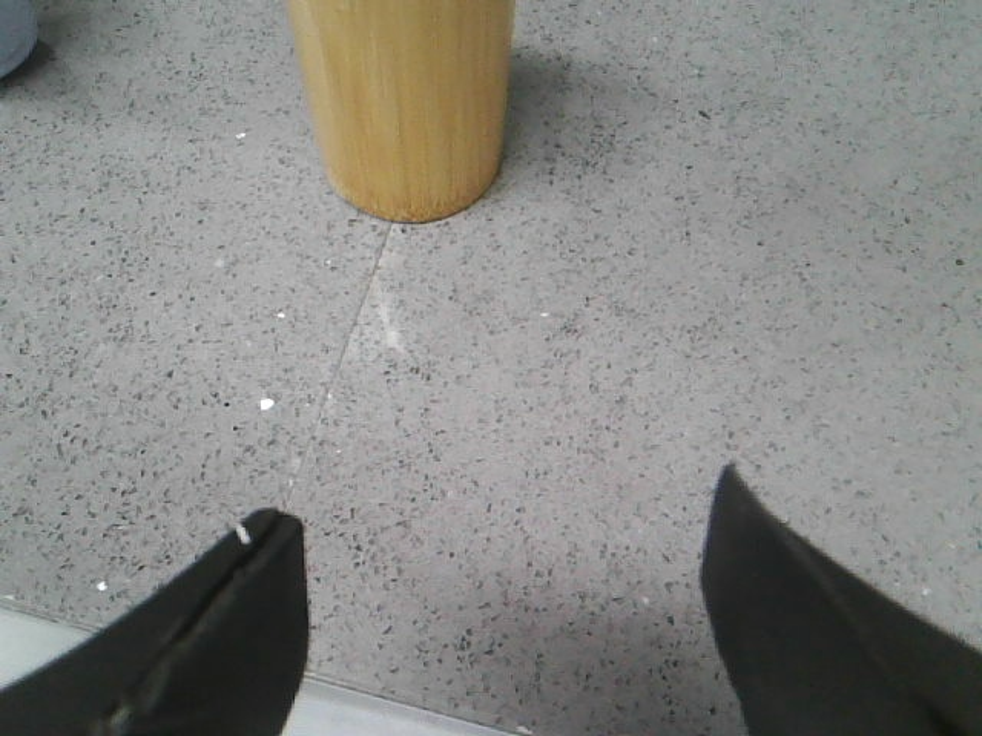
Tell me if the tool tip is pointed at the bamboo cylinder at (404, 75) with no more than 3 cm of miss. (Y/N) N
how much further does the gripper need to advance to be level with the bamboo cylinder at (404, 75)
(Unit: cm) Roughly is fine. ~17 cm
